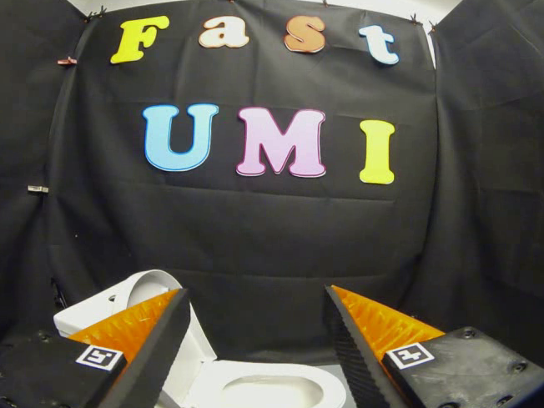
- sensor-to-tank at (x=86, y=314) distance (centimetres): 39.1
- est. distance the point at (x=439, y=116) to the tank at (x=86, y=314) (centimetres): 156.0
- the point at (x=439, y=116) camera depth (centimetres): 110.5
